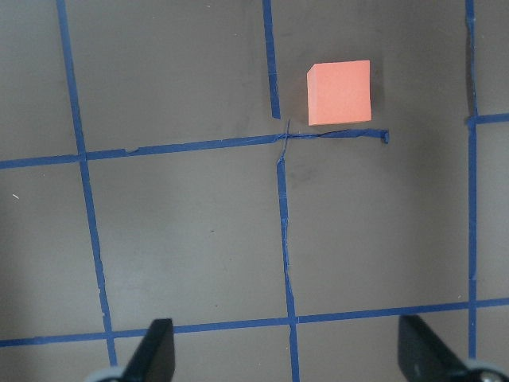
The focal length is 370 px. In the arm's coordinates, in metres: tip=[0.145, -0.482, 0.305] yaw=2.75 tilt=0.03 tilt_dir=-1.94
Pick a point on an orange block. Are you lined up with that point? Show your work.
Orange block: pixel (338, 85)
Spot straight below the gripper: (268, 219)
Error right in the picture ≈ 0.076 m
Error up in the picture ≈ 0.151 m
Picture right, in the arm's axes = (cos(yaw), sin(yaw)) = (cos(2.75), sin(2.75)) = (-0.924, 0.382)
Picture up, in the arm's axes = (-sin(yaw), cos(yaw)) = (-0.382, -0.924)
Move = error right × picture right + error up × picture up = 0.076 × (-0.924, 0.382) + 0.151 × (-0.382, -0.924) = (-0.128, -0.110) m
Target = tip + move = (0.145, -0.482) + (-0.128, -0.110) = (0.017, -0.592) m
Length of the move = √((-0.128)² + (-0.110)²) = 0.169 m
Lined up (within 0.02 m)? 0.169 ≥ 0.02, so no
